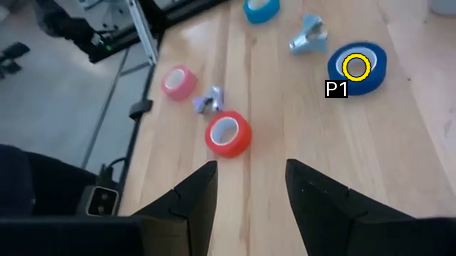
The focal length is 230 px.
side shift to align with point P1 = 5.6 in to the right
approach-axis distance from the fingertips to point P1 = 7.4 in
